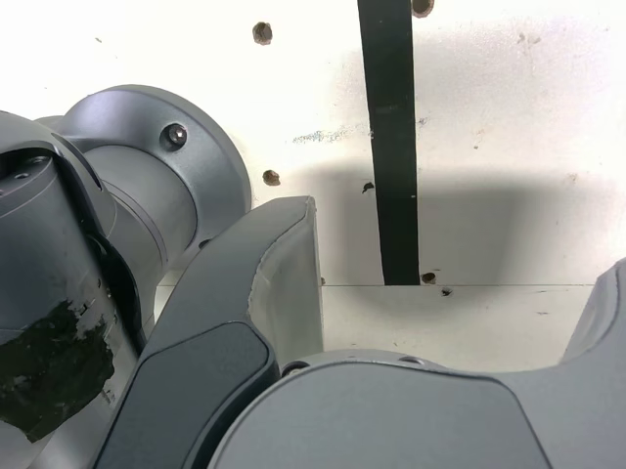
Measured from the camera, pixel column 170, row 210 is 7 in away.
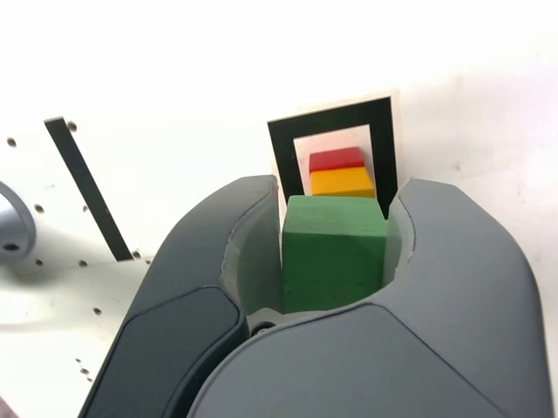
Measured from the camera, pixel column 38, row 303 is 15 in away.
